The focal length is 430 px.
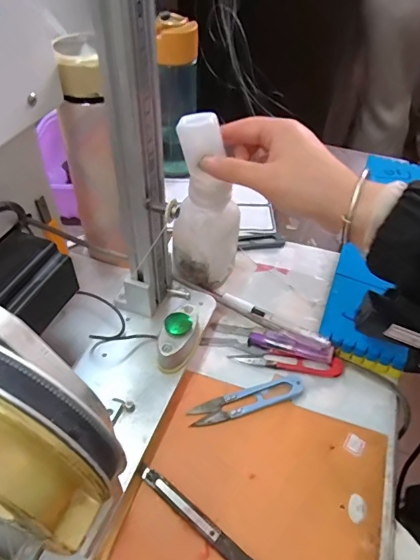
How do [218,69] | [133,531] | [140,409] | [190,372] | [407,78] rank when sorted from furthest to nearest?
[407,78]
[218,69]
[190,372]
[140,409]
[133,531]

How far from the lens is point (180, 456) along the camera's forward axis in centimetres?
33.8

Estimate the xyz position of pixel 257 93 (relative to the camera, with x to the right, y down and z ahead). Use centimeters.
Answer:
(6.1, -24.0, 55.7)

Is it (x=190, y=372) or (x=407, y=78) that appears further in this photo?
(x=407, y=78)

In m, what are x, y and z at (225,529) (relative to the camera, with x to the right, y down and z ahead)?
(0.010, 0.174, 0.302)

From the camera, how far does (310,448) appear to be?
0.35m

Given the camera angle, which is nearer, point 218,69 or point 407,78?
point 218,69

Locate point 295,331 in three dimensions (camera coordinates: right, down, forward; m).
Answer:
(0.080, 0.048, 0.405)

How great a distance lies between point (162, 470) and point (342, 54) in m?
1.16

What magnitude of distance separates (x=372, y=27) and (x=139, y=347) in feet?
3.46

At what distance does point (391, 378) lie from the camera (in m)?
0.39

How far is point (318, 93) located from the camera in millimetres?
1256

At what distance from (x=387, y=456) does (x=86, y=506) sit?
10.08 inches

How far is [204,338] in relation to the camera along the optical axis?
0.42 meters

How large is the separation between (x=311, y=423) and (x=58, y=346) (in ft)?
0.75

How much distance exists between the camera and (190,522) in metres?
0.30

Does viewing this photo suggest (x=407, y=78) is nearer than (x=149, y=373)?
No

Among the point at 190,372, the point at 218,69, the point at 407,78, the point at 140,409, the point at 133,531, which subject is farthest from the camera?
the point at 407,78

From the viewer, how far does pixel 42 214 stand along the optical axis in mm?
402

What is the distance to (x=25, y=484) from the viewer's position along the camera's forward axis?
169mm

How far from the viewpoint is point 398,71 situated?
1.17 meters

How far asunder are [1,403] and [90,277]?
12.25 inches

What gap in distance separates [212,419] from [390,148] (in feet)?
4.14
